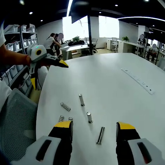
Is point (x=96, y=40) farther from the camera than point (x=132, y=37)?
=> No
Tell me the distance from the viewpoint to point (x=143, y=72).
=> 0.43m or so.
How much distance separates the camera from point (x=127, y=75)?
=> Looks like 0.42m.
